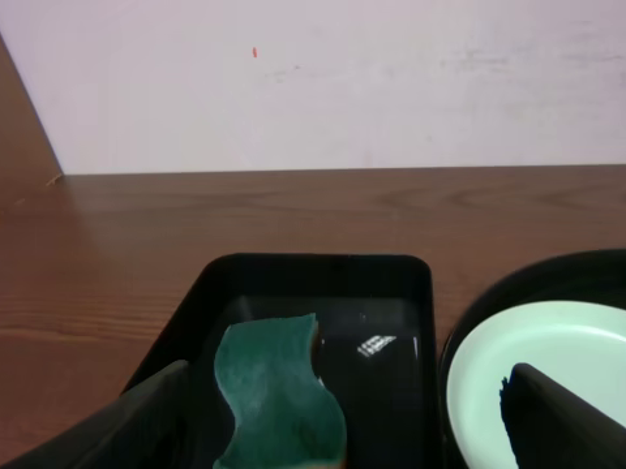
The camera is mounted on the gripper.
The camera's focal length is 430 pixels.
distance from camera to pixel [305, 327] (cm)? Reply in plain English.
Approximately 30.4 cm.
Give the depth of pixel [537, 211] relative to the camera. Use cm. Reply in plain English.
I'd say 45.5 cm.
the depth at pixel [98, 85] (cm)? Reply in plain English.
I'd estimate 61.4 cm.
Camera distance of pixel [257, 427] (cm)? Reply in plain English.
About 24.0 cm from the camera.
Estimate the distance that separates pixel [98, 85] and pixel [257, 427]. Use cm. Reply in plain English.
Estimated: 55.8 cm.
